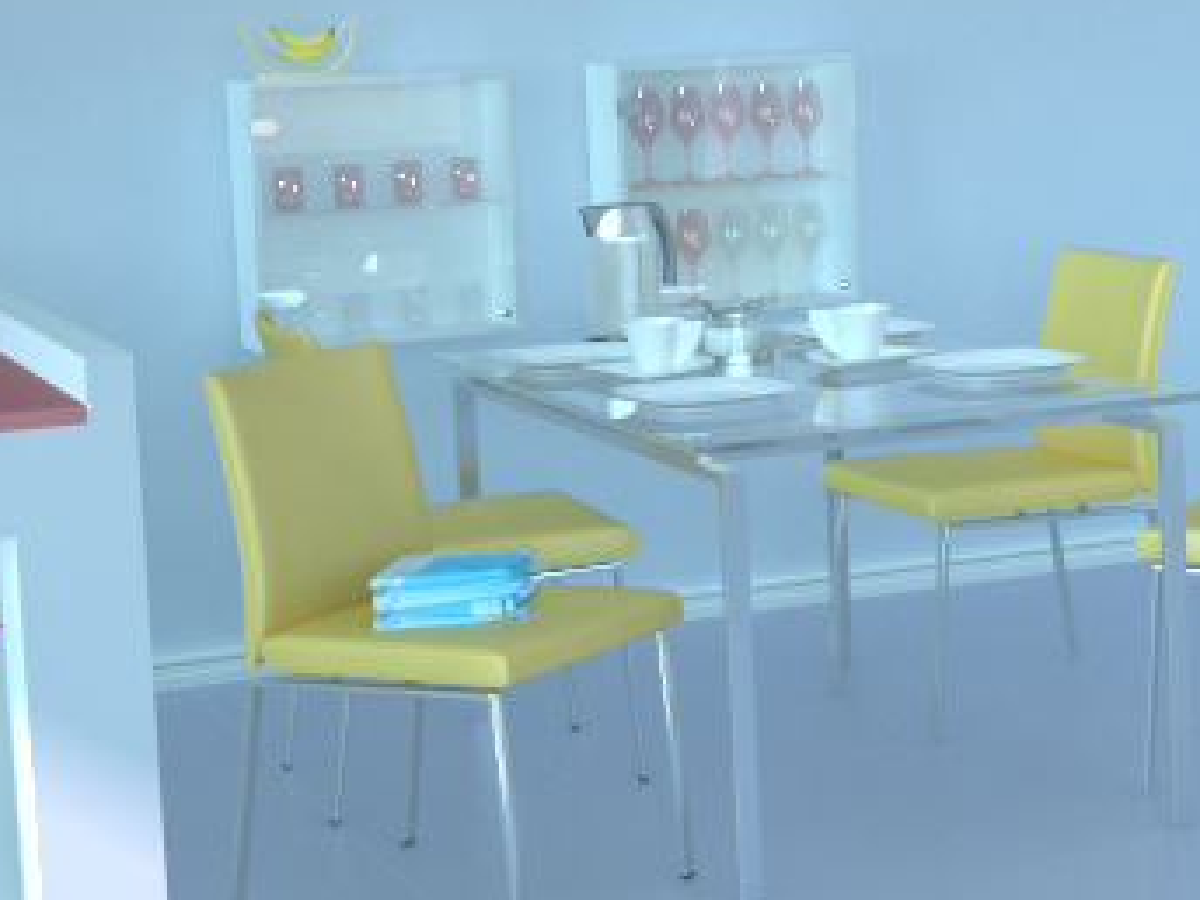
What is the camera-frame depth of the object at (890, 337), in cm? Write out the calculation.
Edge pixels: (770, 331), (935, 331)
True size across the view ≈ 25.9 cm
Size in pixels = 935 − 770 = 165 px
Focal length ≈ 3090 px
Distance from the camera = focal length × true size / size in pixels = 3090 × 25.9 / 165 = 485.0 cm
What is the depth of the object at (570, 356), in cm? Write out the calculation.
Edge pixels: (500, 357), (630, 355)
True size across the view ≈ 19.6 cm
Size in pixels = √((630 − 500)² + (357 − 355)²) = 130 px
Distance from the camera = focal length × true size / size in pixels = 3090 × 19.6 / 130 = 465.9 cm
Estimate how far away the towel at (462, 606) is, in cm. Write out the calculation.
Edge pixels: (372, 610), (530, 595)
True size across the view ≈ 20.3 cm
Size in pixels = √((530 − 372)² + (610 − 595)²) = 159 px
Distance from the camera = focal length × true size / size in pixels = 3090 × 20.3 / 159 = 394.5 cm
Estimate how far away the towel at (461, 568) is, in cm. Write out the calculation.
Edge pixels: (372, 578), (533, 568)
True size across the view ≈ 20.6 cm
Size in pixels = √((533 − 372)² + (578 − 568)²) = 161 px
Distance from the camera = focal length × true size / size in pixels = 3090 × 20.6 / 161 = 395.4 cm
